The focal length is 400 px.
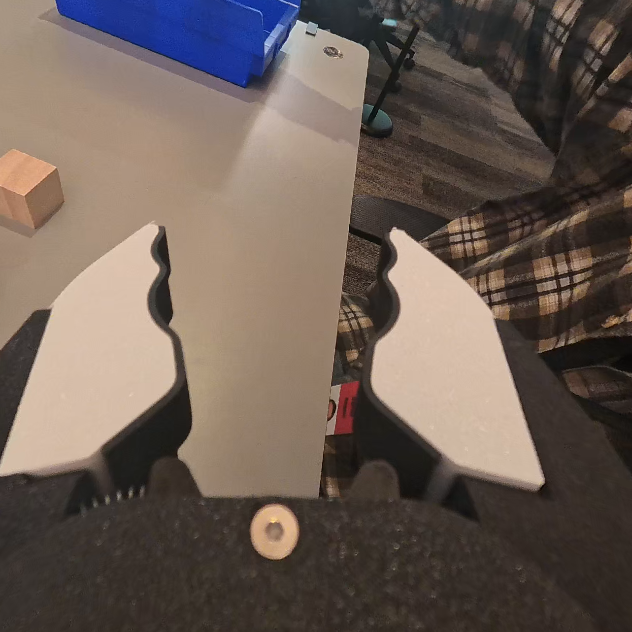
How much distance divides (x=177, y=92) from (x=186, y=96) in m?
0.012

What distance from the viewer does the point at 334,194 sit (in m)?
0.441

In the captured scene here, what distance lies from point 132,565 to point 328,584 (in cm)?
2.3

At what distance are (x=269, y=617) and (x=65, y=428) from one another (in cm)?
4.1

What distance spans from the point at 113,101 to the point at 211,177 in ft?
0.498

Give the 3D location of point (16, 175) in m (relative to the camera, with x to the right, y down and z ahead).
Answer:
(-0.232, -0.109, 0.271)

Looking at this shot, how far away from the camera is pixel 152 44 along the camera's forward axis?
1.482 feet

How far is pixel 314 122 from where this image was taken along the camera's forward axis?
0.497 meters

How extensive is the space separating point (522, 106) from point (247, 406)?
1.435ft

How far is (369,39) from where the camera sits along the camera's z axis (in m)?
2.133

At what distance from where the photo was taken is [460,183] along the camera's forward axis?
75.30 inches

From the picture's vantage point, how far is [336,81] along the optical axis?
573mm

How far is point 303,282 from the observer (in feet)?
1.196

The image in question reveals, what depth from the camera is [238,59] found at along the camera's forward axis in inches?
17.74

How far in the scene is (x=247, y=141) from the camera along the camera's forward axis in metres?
0.436

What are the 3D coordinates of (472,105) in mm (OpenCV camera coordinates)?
(958, -1333, 2400)

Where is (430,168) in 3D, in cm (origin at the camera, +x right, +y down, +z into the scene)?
(54.1, -73.4, 189.5)
